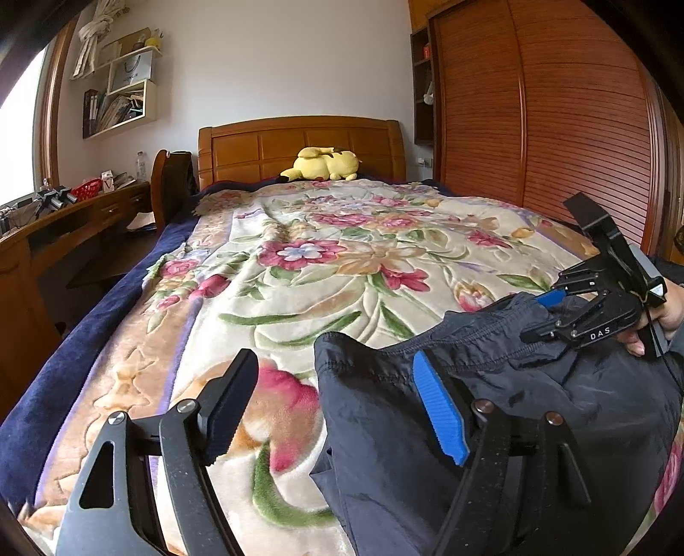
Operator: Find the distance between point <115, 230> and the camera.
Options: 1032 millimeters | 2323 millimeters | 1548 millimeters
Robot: 1032 millimeters
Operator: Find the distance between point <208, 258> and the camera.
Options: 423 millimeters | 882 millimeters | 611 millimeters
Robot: 611 millimeters
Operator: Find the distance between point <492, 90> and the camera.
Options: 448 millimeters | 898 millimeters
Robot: 898 millimeters
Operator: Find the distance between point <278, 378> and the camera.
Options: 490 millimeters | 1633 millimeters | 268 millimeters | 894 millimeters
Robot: 268 millimeters
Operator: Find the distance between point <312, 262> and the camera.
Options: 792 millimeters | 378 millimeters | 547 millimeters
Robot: 547 millimeters
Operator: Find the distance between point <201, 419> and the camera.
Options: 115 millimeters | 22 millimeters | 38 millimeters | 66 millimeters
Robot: 66 millimeters
